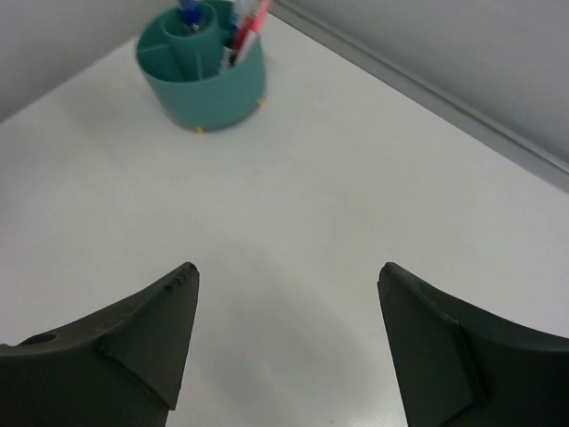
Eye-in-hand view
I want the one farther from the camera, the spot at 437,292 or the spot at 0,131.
The spot at 0,131 lies farther out.
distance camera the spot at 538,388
I'd estimate 53 mm.
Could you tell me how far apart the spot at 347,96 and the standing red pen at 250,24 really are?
approx 156 mm
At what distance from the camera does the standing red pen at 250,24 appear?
It's 407 mm away.
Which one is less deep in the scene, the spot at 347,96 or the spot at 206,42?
That would be the spot at 206,42.
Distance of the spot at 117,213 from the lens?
About 442 mm from the camera.
